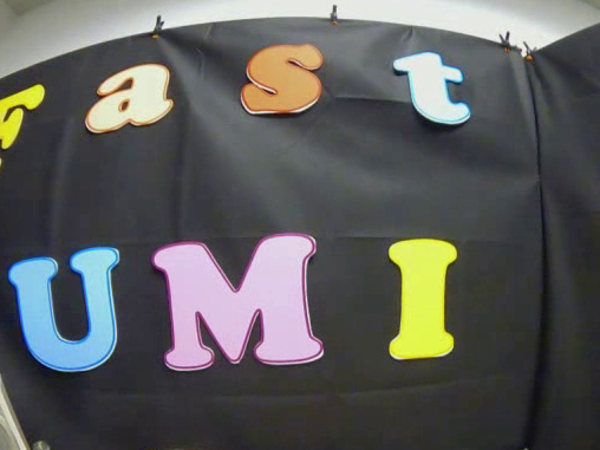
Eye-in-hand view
depth reading for pixel column 415, row 73 = 97 centimeters
range to pixel column 161, row 89 = 92 centimeters
more remote of pixel column 425, row 86 and pixel column 108, row 301 = Pixel column 425, row 86
pixel column 247, row 108 depth value = 92 centimeters
pixel column 439, row 202 range from camera = 89 centimeters
